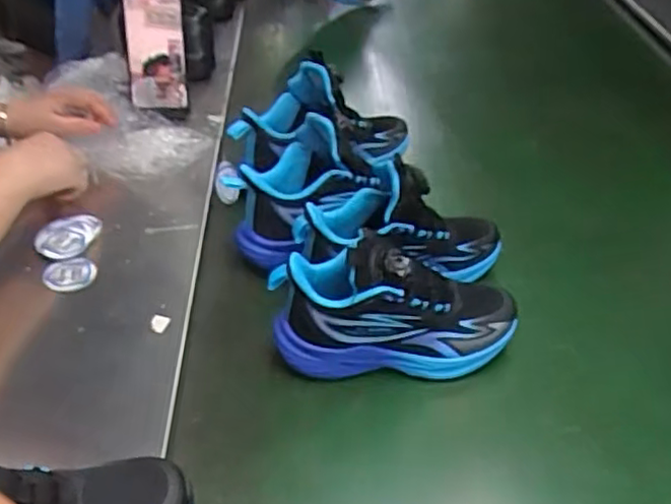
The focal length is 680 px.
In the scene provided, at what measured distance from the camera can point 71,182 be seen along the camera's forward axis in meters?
0.712

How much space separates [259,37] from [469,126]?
0.497 metres

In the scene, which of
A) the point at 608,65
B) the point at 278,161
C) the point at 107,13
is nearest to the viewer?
the point at 278,161

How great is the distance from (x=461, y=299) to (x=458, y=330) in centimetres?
3.2

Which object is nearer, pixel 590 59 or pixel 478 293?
pixel 478 293

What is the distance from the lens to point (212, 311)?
694 millimetres

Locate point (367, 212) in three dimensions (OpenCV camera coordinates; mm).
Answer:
(33, -40, 694)

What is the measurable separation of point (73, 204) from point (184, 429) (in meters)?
0.343

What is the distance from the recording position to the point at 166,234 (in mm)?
751

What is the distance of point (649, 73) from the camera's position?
1081 millimetres

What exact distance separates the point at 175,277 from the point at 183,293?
3.1 cm

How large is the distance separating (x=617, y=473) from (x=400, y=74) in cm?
102.3

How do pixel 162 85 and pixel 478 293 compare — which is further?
pixel 162 85

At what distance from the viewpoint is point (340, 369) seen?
61.0cm

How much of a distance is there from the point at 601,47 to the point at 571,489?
0.782 metres

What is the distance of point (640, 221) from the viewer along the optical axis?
1018mm

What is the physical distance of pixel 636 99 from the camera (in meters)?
1.078

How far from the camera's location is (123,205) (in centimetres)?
78.8

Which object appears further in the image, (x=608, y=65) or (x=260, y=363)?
(x=608, y=65)

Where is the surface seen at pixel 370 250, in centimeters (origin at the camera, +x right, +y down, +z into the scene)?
(3.0, -0.1, 58.5)

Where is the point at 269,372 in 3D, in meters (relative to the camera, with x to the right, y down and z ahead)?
(-0.061, 0.112, 0.629)

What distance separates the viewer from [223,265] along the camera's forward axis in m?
0.737

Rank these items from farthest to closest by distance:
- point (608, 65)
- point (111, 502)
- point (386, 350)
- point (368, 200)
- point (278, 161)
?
point (608, 65) > point (278, 161) > point (368, 200) > point (386, 350) > point (111, 502)
